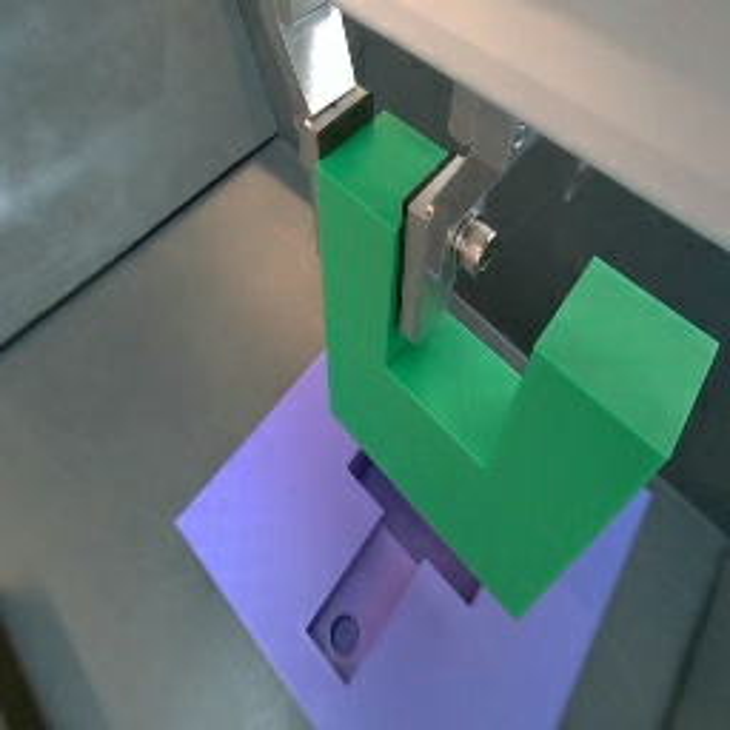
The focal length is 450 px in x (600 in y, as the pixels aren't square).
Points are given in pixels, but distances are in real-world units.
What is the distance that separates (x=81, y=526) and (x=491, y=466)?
33.3 centimetres

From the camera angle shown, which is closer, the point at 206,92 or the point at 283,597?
the point at 283,597

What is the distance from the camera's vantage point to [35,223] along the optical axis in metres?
0.41

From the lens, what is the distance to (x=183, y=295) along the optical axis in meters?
0.43

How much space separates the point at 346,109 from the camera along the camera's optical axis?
12.9cm

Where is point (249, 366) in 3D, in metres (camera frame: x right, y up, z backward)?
(-0.097, -0.001, -0.402)

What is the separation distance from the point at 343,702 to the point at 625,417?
218 mm

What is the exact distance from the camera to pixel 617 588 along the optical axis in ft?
1.09

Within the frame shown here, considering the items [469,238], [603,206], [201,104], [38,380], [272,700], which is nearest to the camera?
[469,238]

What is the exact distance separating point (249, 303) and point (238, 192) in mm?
122

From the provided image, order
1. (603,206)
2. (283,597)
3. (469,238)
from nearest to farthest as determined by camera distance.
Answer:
(469,238)
(283,597)
(603,206)

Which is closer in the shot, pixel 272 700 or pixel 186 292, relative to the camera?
pixel 272 700

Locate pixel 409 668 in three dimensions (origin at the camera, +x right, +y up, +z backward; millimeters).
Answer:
(30, -133, -258)

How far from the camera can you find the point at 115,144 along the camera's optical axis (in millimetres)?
442

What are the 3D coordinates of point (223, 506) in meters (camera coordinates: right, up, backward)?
(-0.088, -0.071, -0.294)

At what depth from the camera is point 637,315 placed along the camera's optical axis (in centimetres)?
10.2

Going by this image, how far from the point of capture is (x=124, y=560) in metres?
0.33

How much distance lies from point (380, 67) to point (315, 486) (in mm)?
299

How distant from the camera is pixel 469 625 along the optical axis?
0.27 metres

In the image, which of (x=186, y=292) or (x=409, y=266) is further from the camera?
(x=186, y=292)

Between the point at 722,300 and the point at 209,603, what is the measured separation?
382 millimetres

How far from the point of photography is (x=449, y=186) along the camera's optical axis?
0.11m

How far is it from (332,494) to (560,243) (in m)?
0.23
